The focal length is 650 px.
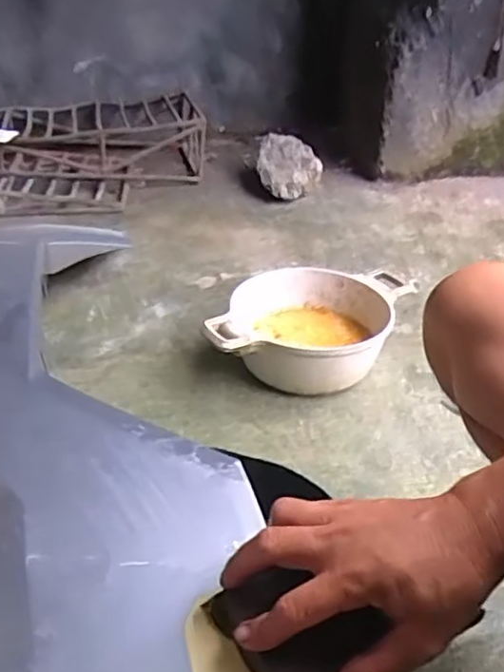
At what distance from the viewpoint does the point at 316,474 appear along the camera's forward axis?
0.893 metres

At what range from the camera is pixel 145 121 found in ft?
6.262

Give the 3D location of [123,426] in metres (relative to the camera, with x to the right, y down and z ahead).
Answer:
(-0.113, 0.079, 0.560)

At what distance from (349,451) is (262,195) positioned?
3.059 ft

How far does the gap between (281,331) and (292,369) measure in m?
0.132

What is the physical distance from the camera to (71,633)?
1.336ft

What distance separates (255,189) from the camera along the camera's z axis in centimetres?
174.6

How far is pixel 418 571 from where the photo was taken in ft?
1.159

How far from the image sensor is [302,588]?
36.2 centimetres

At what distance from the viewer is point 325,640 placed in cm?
38.5

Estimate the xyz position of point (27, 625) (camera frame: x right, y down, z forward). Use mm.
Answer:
(-148, 190, 408)

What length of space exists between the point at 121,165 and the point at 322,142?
1.983 ft

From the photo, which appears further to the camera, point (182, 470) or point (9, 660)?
point (182, 470)

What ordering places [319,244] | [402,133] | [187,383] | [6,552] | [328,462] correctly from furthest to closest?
1. [402,133]
2. [319,244]
3. [187,383]
4. [328,462]
5. [6,552]

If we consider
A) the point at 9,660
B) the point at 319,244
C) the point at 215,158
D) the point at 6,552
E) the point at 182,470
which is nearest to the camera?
the point at 9,660

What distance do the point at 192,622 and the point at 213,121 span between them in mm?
1804

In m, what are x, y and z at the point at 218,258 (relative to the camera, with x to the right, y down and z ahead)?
(-0.076, -0.165, 1.422)

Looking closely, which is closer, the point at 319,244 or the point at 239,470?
the point at 239,470

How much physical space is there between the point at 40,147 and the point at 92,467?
54.57 inches

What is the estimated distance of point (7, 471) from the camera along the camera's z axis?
0.507m

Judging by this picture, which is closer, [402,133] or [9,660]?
[9,660]

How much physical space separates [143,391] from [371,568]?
2.306ft

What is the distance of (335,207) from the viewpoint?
1650 millimetres
